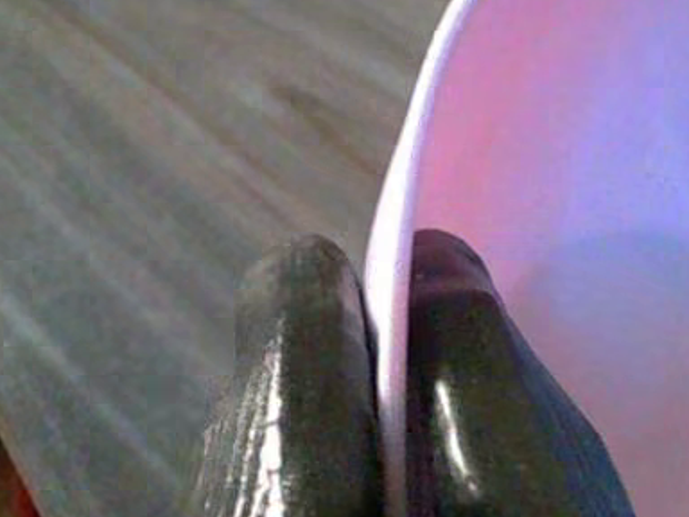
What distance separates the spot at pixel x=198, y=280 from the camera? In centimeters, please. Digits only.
18.7
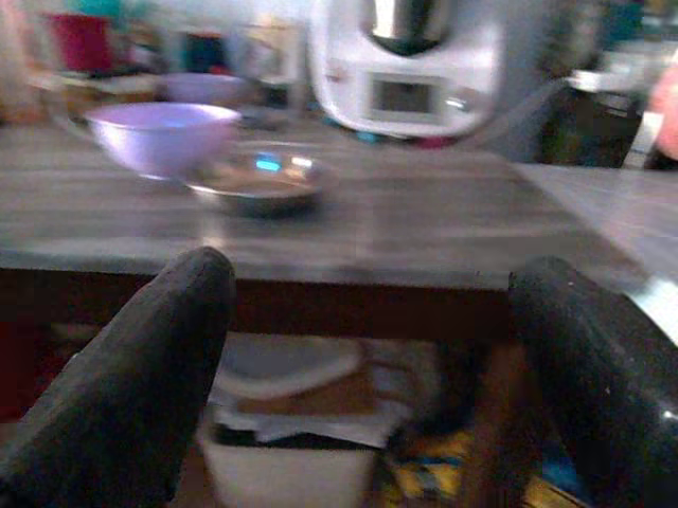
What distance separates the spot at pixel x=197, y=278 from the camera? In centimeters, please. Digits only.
8.4
